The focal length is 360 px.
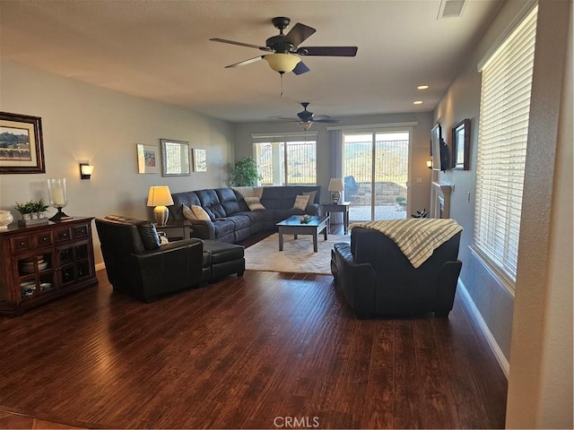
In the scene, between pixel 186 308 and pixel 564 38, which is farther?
pixel 186 308

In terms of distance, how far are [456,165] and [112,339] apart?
4.08 metres

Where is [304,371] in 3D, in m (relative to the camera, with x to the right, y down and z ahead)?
(0.12, 1.07, 2.44)

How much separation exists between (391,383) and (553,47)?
197 cm

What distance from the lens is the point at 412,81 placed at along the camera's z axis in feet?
16.5

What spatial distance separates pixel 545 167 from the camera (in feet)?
4.38

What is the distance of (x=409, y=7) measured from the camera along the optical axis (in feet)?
8.78

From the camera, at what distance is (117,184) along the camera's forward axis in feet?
17.6

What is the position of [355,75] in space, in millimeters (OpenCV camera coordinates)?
(886, -1801, 4602)

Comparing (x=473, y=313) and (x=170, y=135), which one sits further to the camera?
(x=170, y=135)

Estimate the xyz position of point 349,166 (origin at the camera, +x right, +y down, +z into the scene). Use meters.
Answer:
(1.53, -1.20, 8.77)

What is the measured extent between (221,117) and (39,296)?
570 centimetres

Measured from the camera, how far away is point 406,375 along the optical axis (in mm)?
2357

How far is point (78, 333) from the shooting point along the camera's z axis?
307 centimetres

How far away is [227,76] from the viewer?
14.9 feet

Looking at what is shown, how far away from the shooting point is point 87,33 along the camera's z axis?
10.1 feet

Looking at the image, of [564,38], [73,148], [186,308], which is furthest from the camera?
[73,148]

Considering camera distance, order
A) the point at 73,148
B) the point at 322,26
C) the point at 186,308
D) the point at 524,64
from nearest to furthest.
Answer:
the point at 524,64 → the point at 322,26 → the point at 186,308 → the point at 73,148

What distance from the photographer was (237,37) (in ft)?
10.6

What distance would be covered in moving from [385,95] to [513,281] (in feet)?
14.3

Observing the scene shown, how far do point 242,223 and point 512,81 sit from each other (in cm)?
520

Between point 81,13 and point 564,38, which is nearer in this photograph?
point 564,38

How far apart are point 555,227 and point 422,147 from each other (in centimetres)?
733
